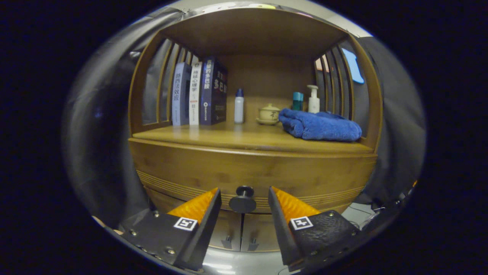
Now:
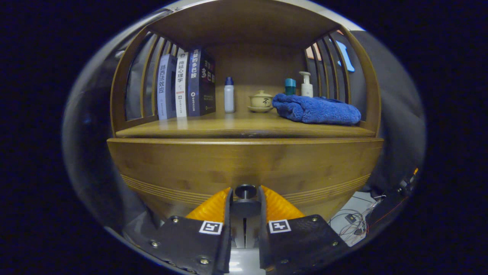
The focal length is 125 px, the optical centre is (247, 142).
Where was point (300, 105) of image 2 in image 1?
[301, 123]
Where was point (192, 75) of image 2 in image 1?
[205, 86]
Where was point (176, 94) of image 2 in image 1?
[190, 102]
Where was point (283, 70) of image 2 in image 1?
[292, 82]
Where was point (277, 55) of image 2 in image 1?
[287, 67]
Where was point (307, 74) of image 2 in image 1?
[315, 87]
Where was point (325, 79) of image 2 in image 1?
[332, 92]
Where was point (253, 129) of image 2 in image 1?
[255, 145]
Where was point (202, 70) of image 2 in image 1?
[214, 81]
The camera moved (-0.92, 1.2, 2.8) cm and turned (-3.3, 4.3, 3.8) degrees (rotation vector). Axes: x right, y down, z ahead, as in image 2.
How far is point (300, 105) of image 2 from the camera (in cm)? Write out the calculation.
Same point in image 1: (301, 123)
Lens distortion: too large to triangulate
Depth ≈ 19.2 cm
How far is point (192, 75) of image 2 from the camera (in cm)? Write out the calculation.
Same point in image 1: (205, 86)
Lens distortion: too large to triangulate
Depth ≈ 28.1 cm
